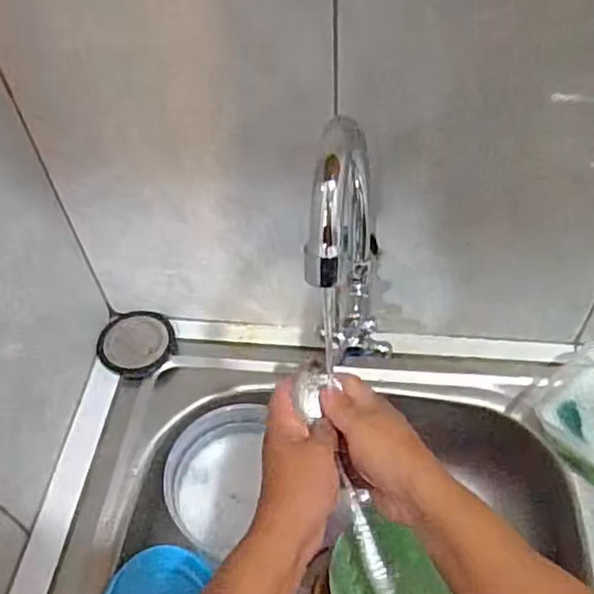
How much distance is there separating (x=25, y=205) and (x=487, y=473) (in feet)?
1.70

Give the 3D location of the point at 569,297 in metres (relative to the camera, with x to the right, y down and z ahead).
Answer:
(0.260, 0.000, 0.609)

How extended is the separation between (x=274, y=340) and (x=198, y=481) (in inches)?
6.66

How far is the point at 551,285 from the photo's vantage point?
60.0 centimetres

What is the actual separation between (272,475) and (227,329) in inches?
11.66

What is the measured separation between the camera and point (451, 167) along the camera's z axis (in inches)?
20.41

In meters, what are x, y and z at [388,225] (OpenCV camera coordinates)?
(0.081, -0.063, 0.575)

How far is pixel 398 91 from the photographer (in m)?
0.47

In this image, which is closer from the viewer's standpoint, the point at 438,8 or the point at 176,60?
the point at 438,8

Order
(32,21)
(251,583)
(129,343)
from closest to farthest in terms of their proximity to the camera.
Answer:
(251,583) < (32,21) < (129,343)

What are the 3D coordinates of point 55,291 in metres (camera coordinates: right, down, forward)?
(-0.215, -0.004, 0.595)

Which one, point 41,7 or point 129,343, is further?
point 129,343

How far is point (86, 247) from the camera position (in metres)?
0.64

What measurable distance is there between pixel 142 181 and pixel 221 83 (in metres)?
0.12

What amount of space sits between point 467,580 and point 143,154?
0.41 meters

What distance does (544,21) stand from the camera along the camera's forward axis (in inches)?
16.44

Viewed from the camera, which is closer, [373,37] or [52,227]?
[373,37]

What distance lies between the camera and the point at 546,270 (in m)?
0.59

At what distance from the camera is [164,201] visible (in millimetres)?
588

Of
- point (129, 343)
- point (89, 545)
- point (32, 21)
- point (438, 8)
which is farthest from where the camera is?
point (129, 343)

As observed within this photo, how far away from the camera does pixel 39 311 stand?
0.57 meters

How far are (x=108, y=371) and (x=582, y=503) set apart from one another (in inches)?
18.77

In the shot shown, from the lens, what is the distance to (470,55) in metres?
0.44
